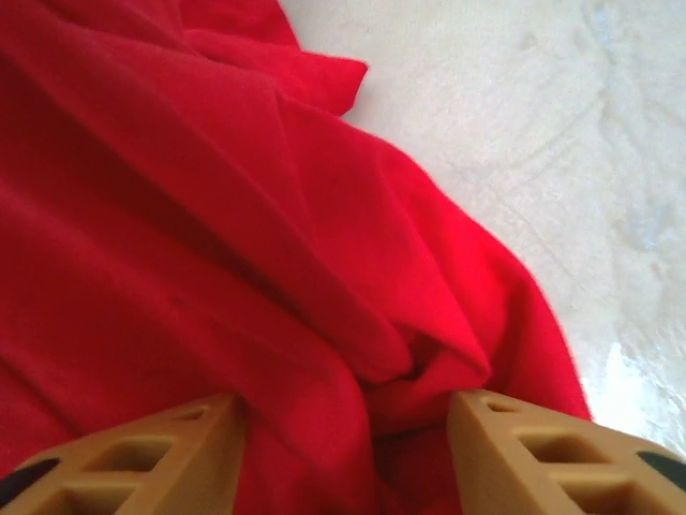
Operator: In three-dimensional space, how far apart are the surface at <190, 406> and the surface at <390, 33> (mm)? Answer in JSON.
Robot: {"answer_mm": 184}
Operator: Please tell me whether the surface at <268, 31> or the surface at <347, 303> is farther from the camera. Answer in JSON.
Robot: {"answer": "surface at <268, 31>"}
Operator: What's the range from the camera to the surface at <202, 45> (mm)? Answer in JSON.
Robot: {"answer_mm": 154}
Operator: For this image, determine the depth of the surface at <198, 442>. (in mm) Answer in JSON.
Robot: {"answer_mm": 69}
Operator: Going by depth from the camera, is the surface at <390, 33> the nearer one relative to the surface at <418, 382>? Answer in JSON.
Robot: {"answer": false}
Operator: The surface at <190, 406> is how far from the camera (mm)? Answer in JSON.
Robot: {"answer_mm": 83}
